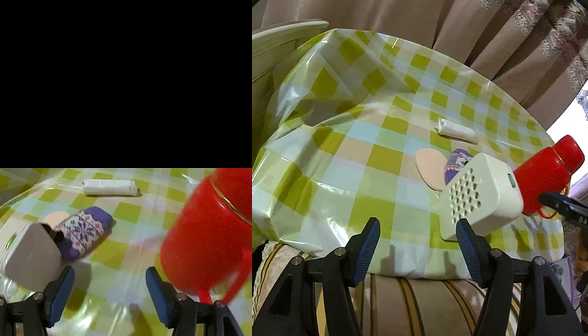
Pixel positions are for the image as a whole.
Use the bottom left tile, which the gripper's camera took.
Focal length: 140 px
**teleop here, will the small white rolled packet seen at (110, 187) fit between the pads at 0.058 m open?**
Yes

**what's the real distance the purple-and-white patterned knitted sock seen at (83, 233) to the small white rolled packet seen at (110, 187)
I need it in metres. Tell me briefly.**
Straight line: 0.144 m.

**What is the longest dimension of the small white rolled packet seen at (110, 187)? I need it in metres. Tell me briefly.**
around 0.138 m

